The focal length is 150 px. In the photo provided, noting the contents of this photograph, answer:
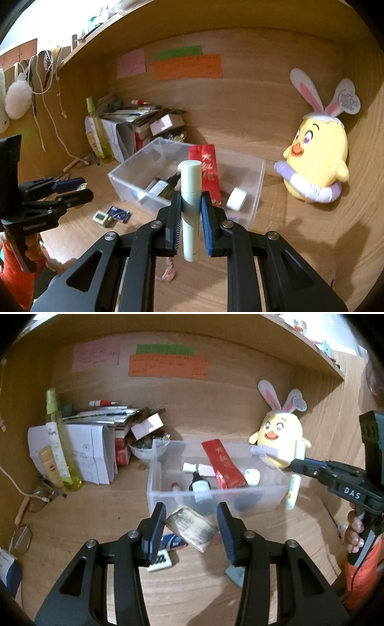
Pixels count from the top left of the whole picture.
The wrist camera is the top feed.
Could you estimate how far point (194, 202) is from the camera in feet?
0.356

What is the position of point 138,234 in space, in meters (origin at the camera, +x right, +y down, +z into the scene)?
(-0.026, 0.038, 0.064)

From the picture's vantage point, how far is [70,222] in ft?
0.772

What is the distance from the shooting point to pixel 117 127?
350 millimetres

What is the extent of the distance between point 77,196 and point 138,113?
28.6 cm

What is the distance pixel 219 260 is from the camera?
183 millimetres

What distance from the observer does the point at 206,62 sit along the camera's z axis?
316mm

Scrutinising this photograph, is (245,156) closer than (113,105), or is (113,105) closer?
(245,156)

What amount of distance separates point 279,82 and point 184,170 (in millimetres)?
322

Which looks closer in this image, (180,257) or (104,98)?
(180,257)

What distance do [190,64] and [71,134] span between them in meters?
0.468

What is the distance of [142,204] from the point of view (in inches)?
9.99

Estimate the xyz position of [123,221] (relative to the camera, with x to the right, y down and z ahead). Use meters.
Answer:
(-0.126, 0.120, 0.248)

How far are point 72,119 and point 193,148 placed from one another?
457 mm

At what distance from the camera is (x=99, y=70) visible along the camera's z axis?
17.25 inches

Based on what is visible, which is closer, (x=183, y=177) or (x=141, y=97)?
(x=183, y=177)

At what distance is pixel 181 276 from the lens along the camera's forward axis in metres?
0.164
